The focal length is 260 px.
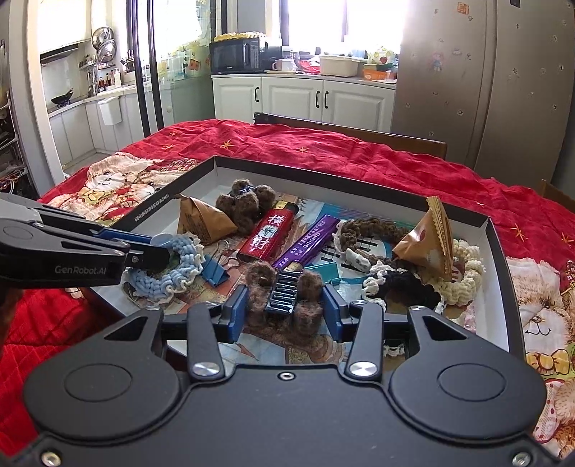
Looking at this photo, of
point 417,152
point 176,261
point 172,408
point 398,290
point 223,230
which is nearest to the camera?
point 172,408

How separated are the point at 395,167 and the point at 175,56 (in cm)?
198.5

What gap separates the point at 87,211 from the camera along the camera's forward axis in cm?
29.4

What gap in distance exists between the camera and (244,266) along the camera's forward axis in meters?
0.212

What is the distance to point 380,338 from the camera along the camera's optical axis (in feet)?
0.228

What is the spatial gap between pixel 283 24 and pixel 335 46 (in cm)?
52.0

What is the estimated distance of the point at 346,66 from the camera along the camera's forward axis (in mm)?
1474

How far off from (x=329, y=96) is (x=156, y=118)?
1.174 meters

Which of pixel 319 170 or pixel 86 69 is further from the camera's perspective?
pixel 86 69

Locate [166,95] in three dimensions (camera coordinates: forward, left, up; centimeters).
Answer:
(171.4, 90.5, 99.3)

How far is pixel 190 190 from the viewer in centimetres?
28.6

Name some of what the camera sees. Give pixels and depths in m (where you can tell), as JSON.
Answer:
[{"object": "blue binder clip", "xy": [216, 271], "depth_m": 0.197}, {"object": "braided band", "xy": [363, 230]}, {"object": "tall brown packet", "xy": [428, 241], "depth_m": 0.168}]

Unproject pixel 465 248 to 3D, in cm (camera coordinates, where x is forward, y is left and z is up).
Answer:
(19.2, -15.5, -1.9)

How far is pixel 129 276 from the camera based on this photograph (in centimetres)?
17.3

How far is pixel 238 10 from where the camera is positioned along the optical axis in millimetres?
1734

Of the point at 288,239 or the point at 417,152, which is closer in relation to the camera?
the point at 288,239

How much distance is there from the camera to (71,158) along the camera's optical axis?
2588 mm

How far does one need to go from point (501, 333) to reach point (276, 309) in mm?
159
